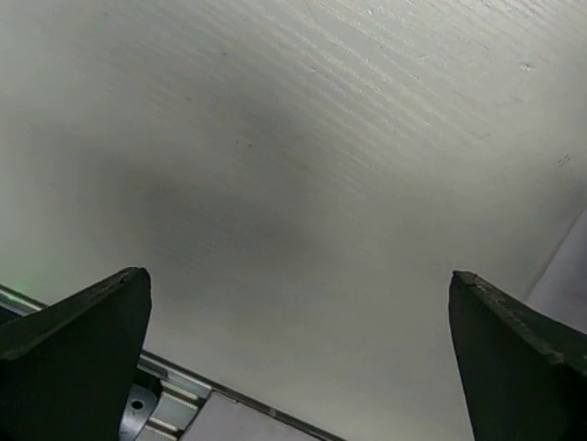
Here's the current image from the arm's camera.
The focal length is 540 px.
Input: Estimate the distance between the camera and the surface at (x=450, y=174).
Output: 0.246 m, roughly.
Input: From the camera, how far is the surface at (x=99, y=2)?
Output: Roughly 0.222 m.
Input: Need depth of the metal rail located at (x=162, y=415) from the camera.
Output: Its depth is about 0.320 m.
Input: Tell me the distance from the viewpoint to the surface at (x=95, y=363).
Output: It's roughly 0.116 m from the lens.
